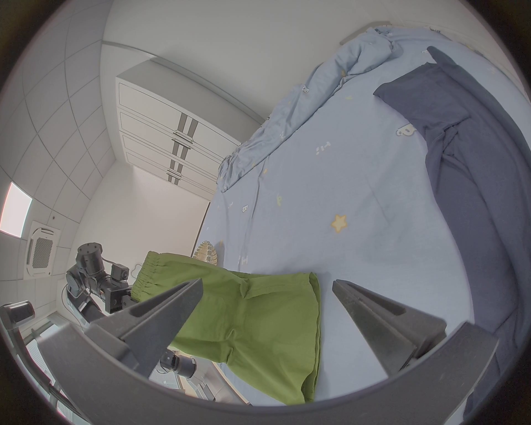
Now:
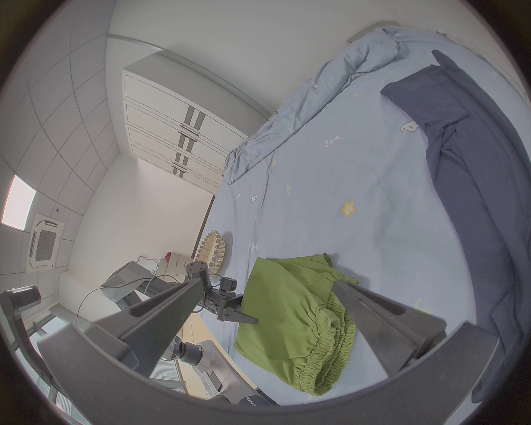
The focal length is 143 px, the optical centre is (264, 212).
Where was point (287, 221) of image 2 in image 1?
[276, 234]
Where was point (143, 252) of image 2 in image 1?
[140, 260]
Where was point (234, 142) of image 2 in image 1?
[228, 149]
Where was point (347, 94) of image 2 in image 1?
[339, 97]
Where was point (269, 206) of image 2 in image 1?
[259, 217]
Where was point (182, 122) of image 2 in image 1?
[176, 130]
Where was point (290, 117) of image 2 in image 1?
[281, 123]
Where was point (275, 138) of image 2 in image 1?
[267, 145]
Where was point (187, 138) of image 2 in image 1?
[180, 145]
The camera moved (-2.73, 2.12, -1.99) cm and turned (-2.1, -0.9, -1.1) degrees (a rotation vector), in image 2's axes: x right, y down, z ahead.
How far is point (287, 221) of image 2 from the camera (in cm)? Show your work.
Same point in image 1: (276, 234)
Lens distortion: small
With the camera's turn undone = (276, 234) rotated by (2.1, 0.9, 1.1) degrees = (278, 229)
Shift in x = 278 - 287 = -9 px, too small to triangulate
Depth by eye ≈ 41.3 cm
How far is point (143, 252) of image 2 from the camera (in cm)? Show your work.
Same point in image 1: (140, 260)
Lens distortion: too large to triangulate
Depth by eye ≈ 259.8 cm
